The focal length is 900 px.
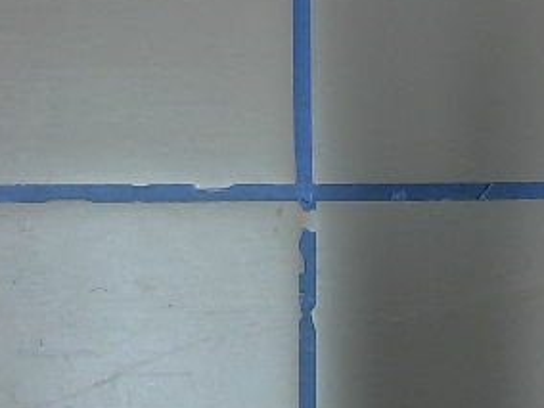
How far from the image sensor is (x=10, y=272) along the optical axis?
52.5cm

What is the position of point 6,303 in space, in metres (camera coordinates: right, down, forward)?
(-0.149, 0.056, 0.528)

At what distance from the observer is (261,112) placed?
50.3cm

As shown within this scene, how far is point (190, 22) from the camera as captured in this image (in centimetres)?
49.7

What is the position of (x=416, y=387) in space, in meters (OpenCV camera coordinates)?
(0.085, 0.108, 0.523)

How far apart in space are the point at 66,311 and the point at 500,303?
25.0cm

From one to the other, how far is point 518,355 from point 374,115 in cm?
16.5

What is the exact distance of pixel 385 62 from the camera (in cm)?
49.4

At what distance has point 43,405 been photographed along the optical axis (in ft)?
1.76

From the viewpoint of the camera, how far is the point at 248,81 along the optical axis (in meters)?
0.50

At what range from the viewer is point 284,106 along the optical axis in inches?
19.74

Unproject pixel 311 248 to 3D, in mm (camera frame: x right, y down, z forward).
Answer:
(23, 25, 514)

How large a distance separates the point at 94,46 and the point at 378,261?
19.7cm

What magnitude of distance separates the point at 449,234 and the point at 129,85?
0.20 meters

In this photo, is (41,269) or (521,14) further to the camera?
(41,269)

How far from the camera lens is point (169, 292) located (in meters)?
0.52

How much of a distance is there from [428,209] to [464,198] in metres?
0.02

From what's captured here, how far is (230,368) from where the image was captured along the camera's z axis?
52.7cm

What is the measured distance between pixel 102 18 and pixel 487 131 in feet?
0.73
